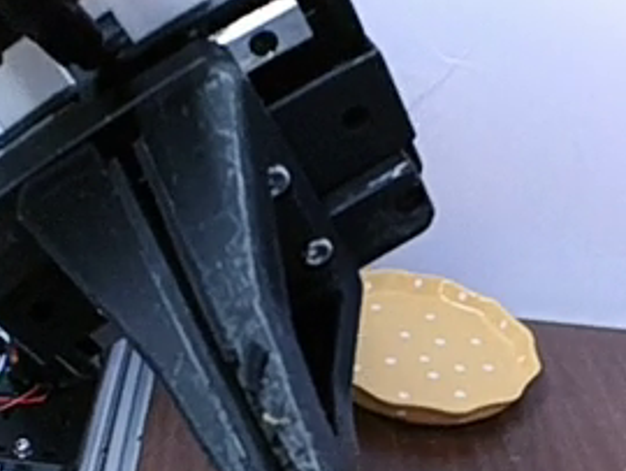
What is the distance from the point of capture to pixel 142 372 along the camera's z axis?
21.82 inches

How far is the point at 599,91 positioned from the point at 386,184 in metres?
0.582

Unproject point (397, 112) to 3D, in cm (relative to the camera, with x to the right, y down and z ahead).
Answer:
(1.9, -2.8, 17.6)

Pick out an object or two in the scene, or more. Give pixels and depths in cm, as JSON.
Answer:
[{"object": "yellow plate", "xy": [443, 349], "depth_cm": 61.8}]

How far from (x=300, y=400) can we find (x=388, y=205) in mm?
73

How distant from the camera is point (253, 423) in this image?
112mm

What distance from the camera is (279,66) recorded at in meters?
0.162

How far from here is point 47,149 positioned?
14.5 cm

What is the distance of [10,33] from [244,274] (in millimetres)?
58

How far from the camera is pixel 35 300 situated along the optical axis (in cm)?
16.8

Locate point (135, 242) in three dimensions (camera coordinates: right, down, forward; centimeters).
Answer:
(-2.9, 0.1, 12.7)

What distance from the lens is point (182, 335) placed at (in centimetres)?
11.9

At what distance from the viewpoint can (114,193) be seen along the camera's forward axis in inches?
5.21

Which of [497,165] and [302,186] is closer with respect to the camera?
[302,186]

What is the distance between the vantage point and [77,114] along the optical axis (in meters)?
0.149

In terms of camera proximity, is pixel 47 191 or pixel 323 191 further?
pixel 323 191

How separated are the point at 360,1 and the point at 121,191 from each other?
1.810 feet

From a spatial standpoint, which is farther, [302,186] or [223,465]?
[302,186]
